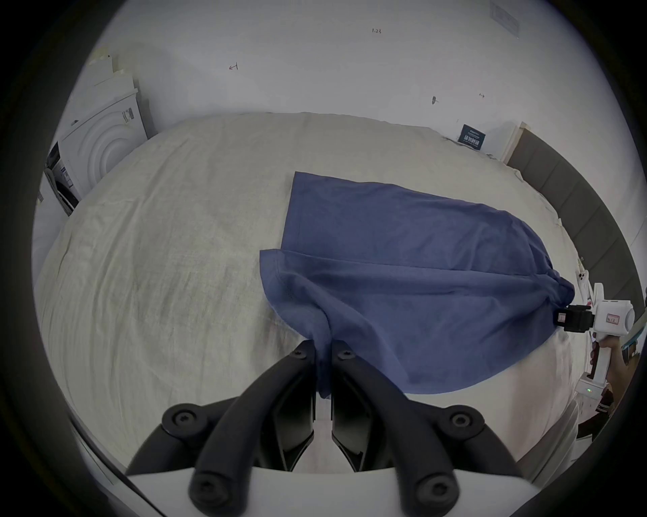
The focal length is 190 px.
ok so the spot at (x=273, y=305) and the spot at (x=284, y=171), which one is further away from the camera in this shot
the spot at (x=284, y=171)

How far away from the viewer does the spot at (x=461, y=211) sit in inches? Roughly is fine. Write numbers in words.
twelve inches

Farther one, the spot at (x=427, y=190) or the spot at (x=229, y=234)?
the spot at (x=427, y=190)

